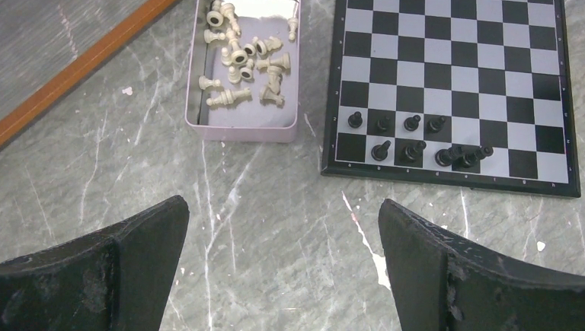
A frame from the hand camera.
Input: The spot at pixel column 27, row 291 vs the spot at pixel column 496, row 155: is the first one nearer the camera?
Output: Yes
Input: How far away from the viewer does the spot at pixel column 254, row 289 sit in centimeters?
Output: 34.7 cm
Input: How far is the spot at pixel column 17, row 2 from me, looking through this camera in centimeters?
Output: 41.7 cm
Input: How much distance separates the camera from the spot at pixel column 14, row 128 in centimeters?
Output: 37.0 cm
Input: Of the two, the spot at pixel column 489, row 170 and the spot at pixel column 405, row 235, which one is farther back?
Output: The spot at pixel column 489, row 170
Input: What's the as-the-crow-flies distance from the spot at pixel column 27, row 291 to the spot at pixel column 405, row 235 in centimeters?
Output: 10.3 cm
